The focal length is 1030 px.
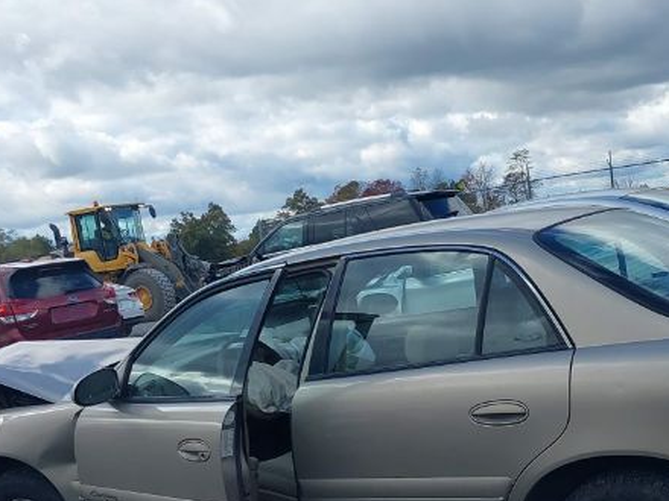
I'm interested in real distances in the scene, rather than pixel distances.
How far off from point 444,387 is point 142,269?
19630 millimetres

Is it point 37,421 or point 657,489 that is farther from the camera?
point 37,421

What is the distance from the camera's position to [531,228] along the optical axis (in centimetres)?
398

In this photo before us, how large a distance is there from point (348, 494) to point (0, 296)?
1016 cm

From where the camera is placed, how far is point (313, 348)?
4.23 metres

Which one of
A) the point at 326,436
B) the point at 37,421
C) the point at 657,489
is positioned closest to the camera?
the point at 657,489

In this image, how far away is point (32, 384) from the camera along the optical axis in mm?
6155

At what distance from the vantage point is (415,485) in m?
3.79

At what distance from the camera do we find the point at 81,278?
14.1 metres

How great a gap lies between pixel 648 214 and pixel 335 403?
180 cm

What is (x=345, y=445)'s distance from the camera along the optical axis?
13.0 ft

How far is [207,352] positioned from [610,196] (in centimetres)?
783

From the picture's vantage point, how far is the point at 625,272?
374 centimetres

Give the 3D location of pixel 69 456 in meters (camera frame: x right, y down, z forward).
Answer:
(-1.22, 0.96, 4.88)

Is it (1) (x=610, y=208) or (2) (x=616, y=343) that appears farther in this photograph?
(1) (x=610, y=208)

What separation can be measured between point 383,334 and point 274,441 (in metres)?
0.70

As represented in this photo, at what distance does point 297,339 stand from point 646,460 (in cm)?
165

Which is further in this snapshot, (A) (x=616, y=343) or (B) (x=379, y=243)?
(B) (x=379, y=243)

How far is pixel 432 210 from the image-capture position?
1568cm

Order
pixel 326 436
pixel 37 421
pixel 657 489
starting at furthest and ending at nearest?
pixel 37 421
pixel 326 436
pixel 657 489

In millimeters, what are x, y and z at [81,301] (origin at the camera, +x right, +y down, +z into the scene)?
(-3240, 675, 13775)

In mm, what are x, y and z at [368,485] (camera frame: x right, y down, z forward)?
(129, 902, 3923)

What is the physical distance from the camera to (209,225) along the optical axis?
50.6 m
